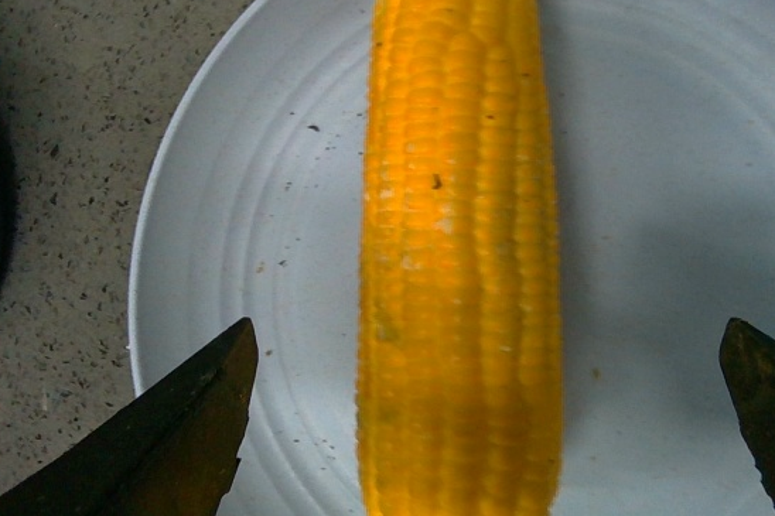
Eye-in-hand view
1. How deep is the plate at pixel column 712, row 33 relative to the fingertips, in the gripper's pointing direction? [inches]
approx. 3.1 inches
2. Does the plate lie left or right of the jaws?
right
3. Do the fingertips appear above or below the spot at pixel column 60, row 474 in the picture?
above
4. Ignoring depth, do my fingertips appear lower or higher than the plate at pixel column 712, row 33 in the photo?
lower
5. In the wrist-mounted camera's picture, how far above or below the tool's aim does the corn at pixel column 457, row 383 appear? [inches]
0.8 inches down
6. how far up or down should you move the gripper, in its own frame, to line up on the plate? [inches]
1.4 inches up
